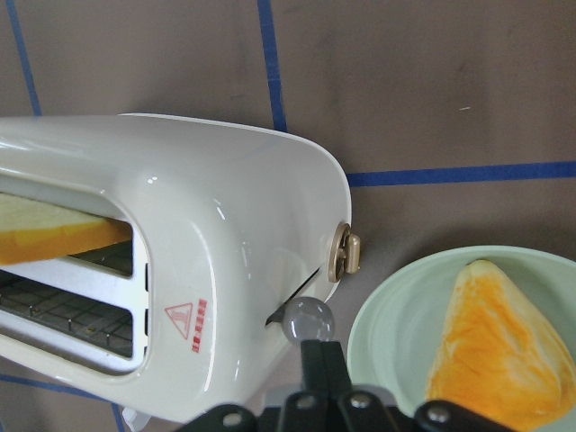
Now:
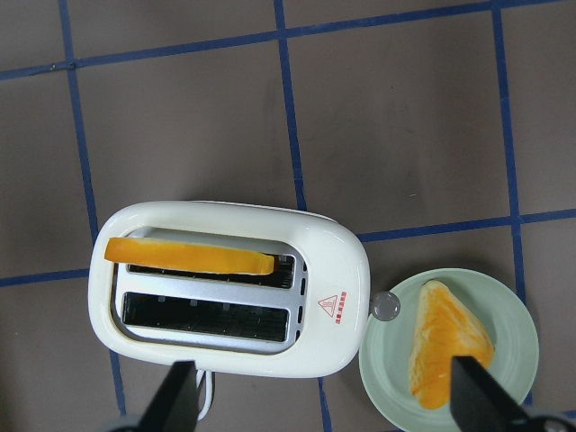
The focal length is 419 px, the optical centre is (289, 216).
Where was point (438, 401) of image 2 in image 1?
out of view
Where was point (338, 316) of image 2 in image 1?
[196, 340]
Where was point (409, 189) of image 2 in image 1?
[459, 97]
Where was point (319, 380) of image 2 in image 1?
hidden
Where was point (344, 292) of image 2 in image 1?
[203, 301]
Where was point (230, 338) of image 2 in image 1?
[64, 336]
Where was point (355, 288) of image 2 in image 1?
[219, 297]
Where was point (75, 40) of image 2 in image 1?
out of view
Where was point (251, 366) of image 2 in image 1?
[86, 384]
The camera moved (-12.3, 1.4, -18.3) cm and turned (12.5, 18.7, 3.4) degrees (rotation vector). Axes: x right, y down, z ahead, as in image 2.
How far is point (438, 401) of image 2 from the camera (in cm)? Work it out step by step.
Match in image 1: out of view, so can't triangulate
Estimated depth ≈ 45.8 cm
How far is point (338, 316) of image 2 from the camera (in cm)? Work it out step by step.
Match in image 1: (196, 340)
Lens distortion: small
With the camera's turn undone = (196, 340) rotated by (-12.5, -18.7, -3.4) degrees = (28, 489)
Disparity in x = 28 − 338 = -310 px
Pixels from centre = 28 − 289 = -261 px
Depth = (focal length × move right − pixels from centre × move ahead) ÷ disparity = (419 × (-12.3) − (-261) × (-18.3)) ÷ (-310) = (-5153.7 − 4776.3) ÷ (-310) = -9930 ÷ (-310) = 32.0 cm
